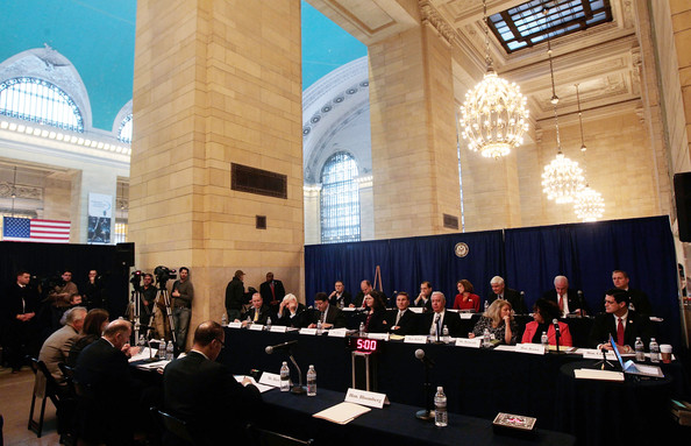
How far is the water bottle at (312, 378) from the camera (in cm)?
307.0
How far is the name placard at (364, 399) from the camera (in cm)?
287.2
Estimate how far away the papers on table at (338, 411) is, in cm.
267.4
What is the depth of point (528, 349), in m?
3.729
